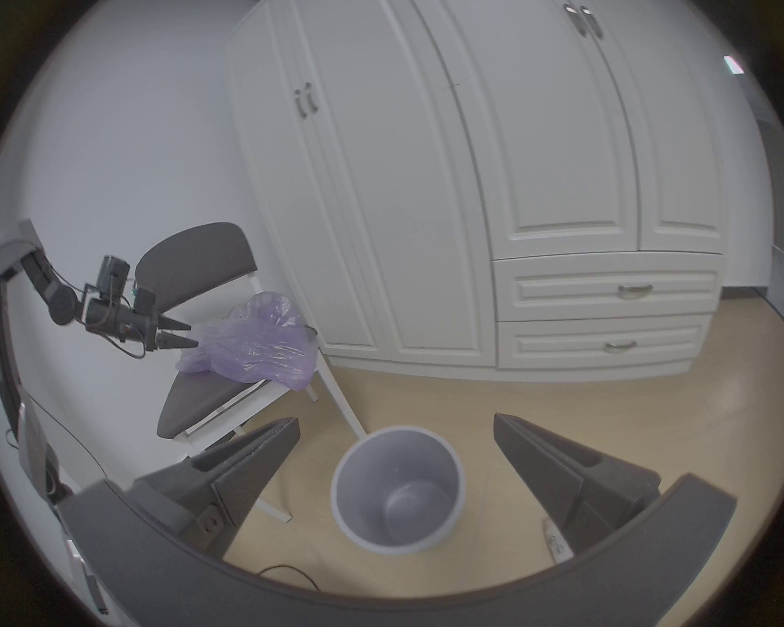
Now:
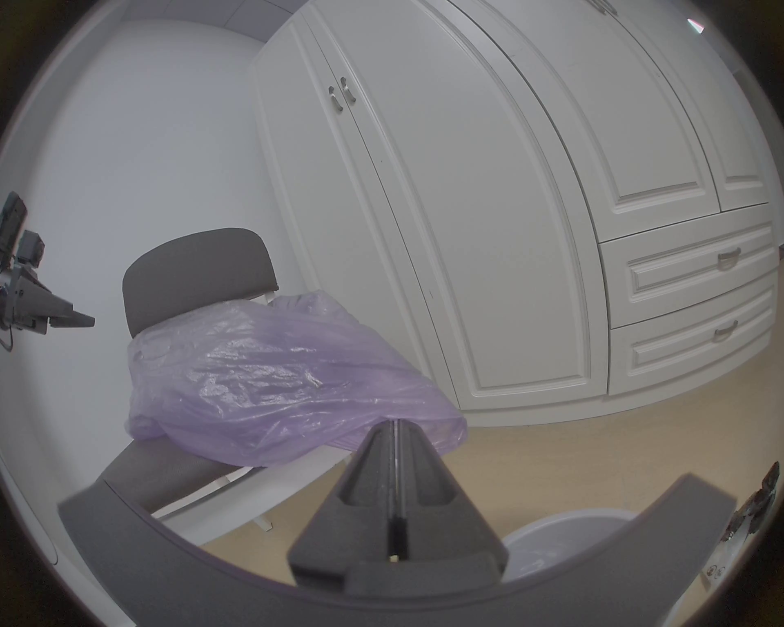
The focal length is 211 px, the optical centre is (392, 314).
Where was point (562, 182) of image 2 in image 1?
[470, 211]
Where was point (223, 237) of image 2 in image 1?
[211, 233]
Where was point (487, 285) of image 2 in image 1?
[407, 279]
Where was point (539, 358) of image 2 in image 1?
[444, 333]
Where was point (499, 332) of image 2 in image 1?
[415, 311]
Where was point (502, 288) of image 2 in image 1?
[417, 282]
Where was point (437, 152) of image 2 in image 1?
[378, 173]
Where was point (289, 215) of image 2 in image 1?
[262, 201]
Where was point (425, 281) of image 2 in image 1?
[365, 270]
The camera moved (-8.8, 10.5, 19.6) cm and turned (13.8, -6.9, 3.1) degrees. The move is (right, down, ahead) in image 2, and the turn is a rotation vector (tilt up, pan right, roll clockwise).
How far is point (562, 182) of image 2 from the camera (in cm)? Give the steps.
In image 1: (470, 211)
Lens distortion: too large to triangulate
Depth ≈ 29.6 cm
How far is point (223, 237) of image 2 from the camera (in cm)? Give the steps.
In image 1: (211, 233)
Lens distortion: too large to triangulate
Depth ≈ 42.9 cm
